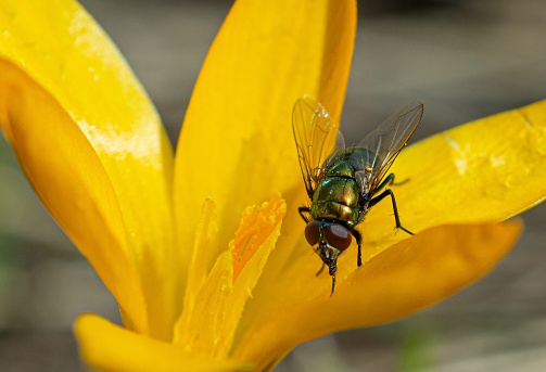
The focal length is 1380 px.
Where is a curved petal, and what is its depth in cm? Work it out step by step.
Position in the image: (381, 286)
Edge pixels: (233, 354), (520, 230)
Span in the image = sqrt((520 - 233)^2 + (354 - 230)^2) = 313 px
True span: about 1.3 cm
Depth = focal length * true span / span in the image = 1380 * 1.3 / 313 = 5.7 cm
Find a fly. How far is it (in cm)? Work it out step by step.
Position in the image: (346, 176)
Edge pixels: (331, 293), (407, 104)
Span in the image = sqrt((407 - 331)^2 + (293 - 104)^2) = 204 px
True span: about 1.0 cm
Depth = focal length * true span / span in the image = 1380 * 1.0 / 204 = 6.8 cm
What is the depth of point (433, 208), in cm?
6.9
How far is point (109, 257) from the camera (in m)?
0.059
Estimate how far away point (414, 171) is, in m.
0.072
